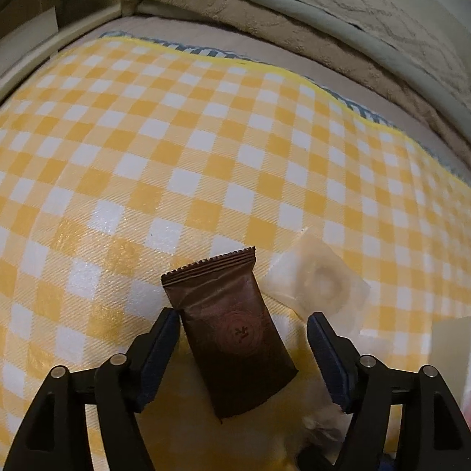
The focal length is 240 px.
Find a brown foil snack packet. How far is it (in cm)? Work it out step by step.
Pixel: (232, 330)
Endpoints: (190, 348), (272, 319)
Size in the image = √((272 − 190)² + (348 − 319)²) = 87 px
True size ≈ 4.6 cm
Depth = focal length × true size / size in the image = 240 × 4.6 / 87 = 12.7 cm
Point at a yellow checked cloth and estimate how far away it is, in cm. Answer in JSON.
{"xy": [169, 144], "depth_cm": 15.1}
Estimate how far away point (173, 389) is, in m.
0.11
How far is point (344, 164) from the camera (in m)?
0.18
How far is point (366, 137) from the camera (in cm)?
20.6
